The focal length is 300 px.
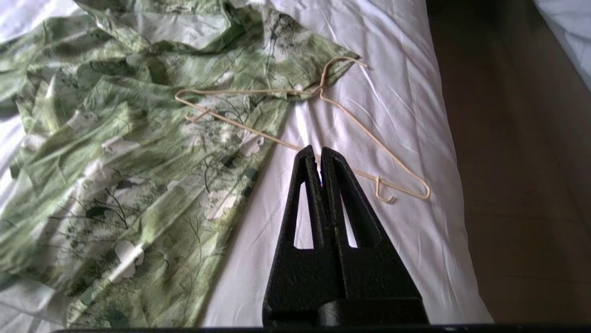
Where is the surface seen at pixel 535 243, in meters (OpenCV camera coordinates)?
(0.780, 0.246, 0.969)

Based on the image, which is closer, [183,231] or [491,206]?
[183,231]

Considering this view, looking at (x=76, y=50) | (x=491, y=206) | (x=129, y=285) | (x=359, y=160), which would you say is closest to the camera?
(x=129, y=285)

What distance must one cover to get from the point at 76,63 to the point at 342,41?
0.49 meters

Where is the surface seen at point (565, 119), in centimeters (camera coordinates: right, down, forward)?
(100.2, -18.2, 110.7)

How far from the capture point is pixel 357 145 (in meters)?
0.43

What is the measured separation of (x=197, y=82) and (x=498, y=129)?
123.9 cm

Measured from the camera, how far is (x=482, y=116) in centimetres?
128.1

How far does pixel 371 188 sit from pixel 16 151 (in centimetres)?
51.3

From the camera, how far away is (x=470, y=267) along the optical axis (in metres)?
0.36

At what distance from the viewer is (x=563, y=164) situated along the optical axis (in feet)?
3.61

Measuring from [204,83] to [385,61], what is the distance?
0.32 metres

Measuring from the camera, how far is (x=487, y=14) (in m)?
1.54

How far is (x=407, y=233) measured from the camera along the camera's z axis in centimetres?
36.4

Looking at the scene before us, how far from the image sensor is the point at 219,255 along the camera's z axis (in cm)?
34.1

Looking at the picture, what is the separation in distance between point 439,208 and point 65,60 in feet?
2.22

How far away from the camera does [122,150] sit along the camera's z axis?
399mm

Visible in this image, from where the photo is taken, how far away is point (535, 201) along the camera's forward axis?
104.8 centimetres

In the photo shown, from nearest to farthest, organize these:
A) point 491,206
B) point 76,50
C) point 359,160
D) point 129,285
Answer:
point 129,285 < point 359,160 < point 76,50 < point 491,206

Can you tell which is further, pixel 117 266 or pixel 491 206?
pixel 491 206

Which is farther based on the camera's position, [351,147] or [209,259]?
[351,147]

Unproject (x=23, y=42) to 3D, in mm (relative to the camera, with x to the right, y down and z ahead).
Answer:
(-502, -229, 544)

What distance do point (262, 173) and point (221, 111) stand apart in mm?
133
